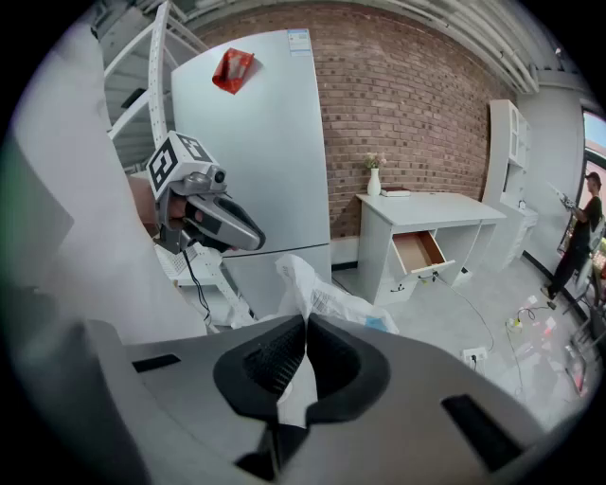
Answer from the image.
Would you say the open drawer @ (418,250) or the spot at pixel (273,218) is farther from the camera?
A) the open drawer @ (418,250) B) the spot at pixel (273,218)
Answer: A
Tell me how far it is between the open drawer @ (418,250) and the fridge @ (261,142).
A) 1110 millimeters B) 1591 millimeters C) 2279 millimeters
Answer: A
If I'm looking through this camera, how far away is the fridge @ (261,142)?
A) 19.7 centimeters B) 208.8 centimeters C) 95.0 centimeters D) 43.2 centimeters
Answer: D
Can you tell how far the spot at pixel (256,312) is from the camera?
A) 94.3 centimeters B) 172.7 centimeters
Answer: A
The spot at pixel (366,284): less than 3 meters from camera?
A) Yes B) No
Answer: A
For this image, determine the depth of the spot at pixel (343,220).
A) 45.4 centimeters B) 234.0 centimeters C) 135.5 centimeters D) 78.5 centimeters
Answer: C
